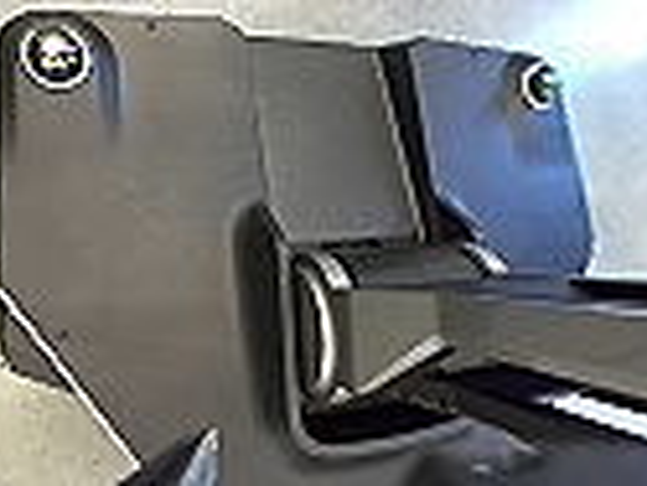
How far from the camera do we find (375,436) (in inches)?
16.55

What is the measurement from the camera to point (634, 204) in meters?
1.150

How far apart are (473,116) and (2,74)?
482 millimetres

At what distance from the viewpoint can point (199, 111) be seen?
43.3cm

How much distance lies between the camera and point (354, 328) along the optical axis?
0.344m

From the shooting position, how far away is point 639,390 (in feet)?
0.650

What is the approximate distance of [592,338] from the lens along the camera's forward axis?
210mm

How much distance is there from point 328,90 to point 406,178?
5.28 inches

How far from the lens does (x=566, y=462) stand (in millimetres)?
223

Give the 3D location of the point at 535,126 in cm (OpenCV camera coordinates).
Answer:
(25.7, -14.2, 60.0)

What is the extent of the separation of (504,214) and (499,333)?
35.1 centimetres

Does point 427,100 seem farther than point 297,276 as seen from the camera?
Yes

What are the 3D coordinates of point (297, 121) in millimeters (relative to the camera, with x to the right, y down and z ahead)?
(-29, -133, 513)

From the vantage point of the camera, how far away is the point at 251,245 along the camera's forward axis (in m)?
0.421

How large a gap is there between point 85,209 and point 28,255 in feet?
0.191

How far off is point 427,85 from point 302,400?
1.220 ft

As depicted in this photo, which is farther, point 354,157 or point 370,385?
point 354,157

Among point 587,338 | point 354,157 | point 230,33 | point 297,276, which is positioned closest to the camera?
point 587,338

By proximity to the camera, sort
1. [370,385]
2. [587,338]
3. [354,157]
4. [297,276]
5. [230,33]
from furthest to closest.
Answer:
[354,157], [230,33], [297,276], [370,385], [587,338]

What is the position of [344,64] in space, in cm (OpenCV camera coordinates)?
(2.3, -21.2, 56.2)

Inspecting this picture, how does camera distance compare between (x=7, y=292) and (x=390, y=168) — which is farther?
(x=390, y=168)

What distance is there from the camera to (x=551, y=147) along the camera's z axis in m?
0.607

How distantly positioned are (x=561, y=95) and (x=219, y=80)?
0.434m
